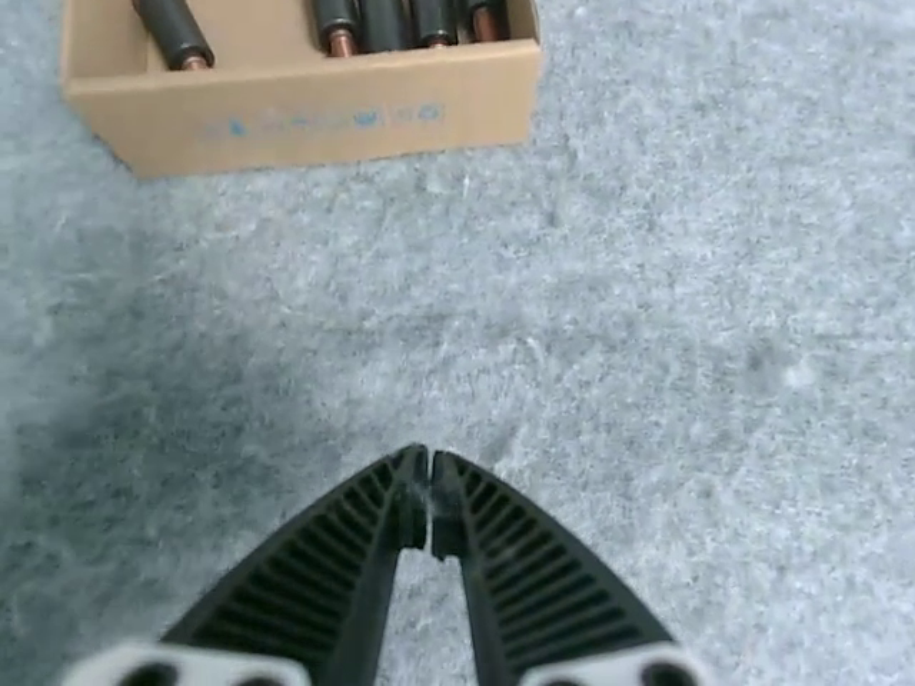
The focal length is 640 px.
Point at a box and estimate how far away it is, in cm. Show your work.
Position in the image: (302, 120)
Endpoints: (62, 88), (535, 88)
Span in pixels = 535 − 62 = 473 px
True span ≈ 15.2 cm
Distance from the camera = focal length × true span ÷ span in pixels = 640 × 15.2 ÷ 473 = 20.6 cm
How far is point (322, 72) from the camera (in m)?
0.205
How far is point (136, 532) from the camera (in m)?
0.207
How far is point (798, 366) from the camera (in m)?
0.229
